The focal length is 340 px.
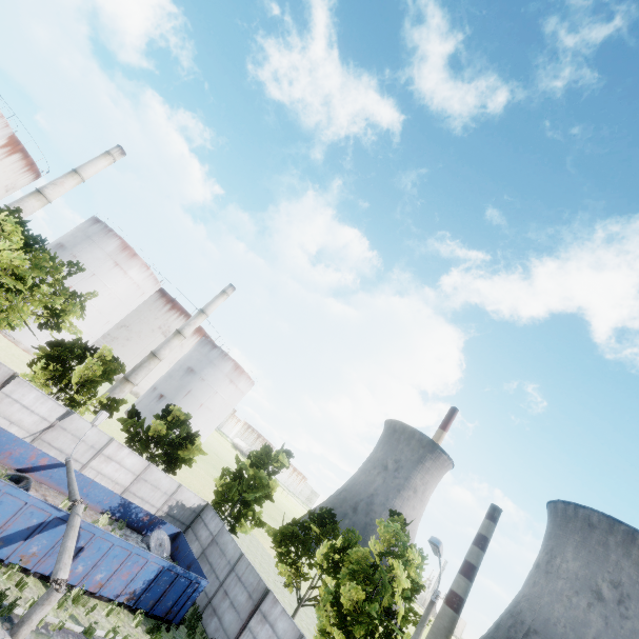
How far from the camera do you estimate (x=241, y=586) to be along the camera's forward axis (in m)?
19.0

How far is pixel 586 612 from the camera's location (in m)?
62.0

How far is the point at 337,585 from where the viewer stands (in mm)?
16683

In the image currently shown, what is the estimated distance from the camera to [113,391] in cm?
4679

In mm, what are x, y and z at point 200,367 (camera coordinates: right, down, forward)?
(-19844, 8157, 56111)

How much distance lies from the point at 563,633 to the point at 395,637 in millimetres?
72784

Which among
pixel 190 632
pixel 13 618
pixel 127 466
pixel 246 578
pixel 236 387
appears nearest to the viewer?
pixel 13 618

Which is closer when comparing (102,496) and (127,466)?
(102,496)

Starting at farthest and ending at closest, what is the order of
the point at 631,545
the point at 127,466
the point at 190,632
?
the point at 631,545 > the point at 127,466 > the point at 190,632

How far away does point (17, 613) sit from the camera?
10885 mm

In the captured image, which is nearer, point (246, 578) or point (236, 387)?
point (246, 578)

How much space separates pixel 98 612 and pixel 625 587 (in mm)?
90712

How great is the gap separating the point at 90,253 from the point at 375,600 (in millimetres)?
47284

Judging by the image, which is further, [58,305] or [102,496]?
[58,305]

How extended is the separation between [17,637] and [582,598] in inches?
3549

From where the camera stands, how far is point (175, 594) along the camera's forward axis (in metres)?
16.3

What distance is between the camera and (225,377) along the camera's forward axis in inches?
2239

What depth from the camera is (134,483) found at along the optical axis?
69.5ft

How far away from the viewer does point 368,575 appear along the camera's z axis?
1753cm

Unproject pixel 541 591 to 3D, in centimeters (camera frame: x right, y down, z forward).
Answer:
(4481, 5493, 6826)

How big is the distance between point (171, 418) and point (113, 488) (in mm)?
6217

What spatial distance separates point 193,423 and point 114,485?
35138 millimetres

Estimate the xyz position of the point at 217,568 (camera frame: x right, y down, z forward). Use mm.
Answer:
(-6214, 15192, 20504)
